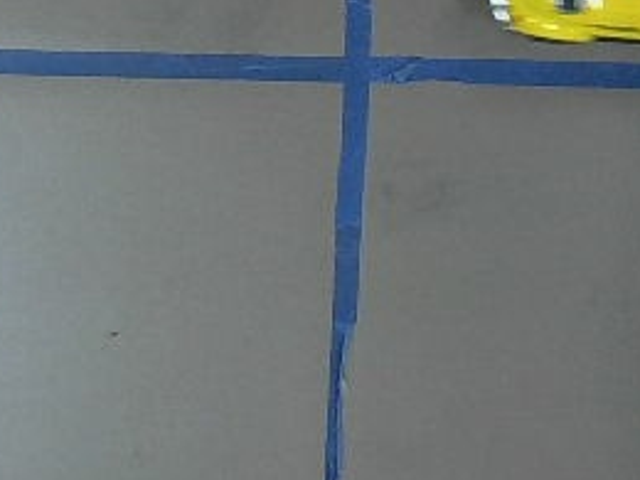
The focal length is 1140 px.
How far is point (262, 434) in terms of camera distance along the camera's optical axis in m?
0.48

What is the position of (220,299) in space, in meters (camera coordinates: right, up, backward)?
(-0.040, -0.024, -0.463)

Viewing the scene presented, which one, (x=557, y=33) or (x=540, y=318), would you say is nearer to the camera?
(x=557, y=33)

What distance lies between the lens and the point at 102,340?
1.524 ft

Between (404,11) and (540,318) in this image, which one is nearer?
(404,11)

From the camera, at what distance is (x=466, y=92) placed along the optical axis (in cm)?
45.0

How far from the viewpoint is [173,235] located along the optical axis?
456 mm

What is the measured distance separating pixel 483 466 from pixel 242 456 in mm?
98

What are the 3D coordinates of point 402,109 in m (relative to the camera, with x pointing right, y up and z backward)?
(0.032, 0.051, -0.450)

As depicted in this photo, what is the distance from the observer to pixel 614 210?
1.525 ft

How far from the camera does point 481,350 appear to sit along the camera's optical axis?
1.557 feet

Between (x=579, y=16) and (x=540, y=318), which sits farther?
(x=540, y=318)

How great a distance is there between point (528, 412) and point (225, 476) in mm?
126

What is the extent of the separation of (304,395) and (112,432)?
0.263 feet

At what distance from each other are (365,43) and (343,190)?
5.9 cm

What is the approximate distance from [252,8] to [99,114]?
0.07 meters

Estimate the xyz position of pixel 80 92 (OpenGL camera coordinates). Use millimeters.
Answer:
(-95, 58, -441)

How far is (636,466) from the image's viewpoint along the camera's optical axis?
489mm

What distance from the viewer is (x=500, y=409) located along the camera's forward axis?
0.48m

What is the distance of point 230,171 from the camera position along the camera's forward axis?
45.2 cm

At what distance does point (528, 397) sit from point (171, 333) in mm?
147
